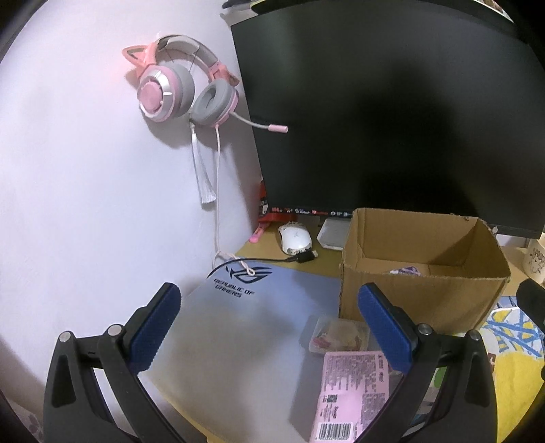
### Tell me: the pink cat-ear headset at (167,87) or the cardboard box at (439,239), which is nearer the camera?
the pink cat-ear headset

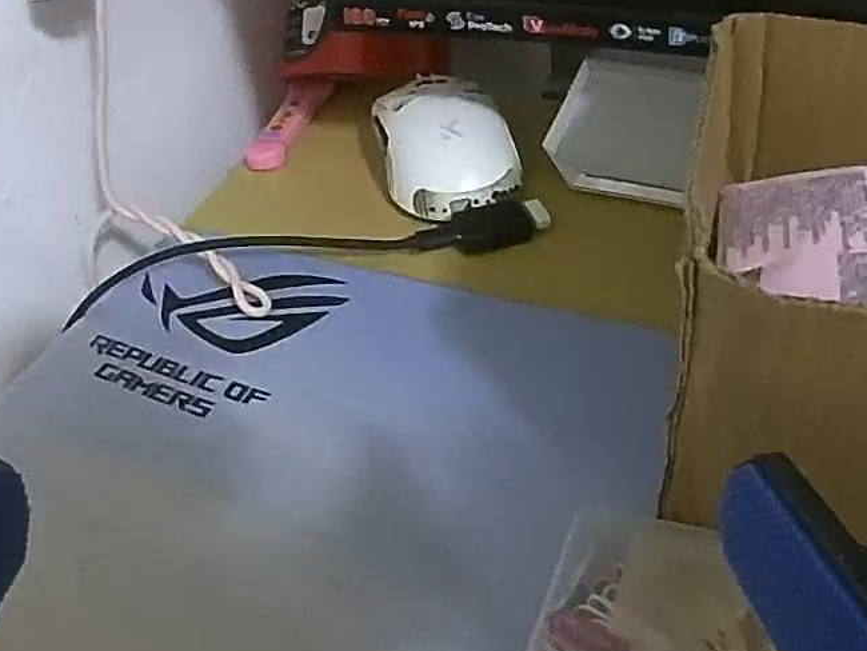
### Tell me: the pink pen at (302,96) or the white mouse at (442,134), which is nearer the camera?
the white mouse

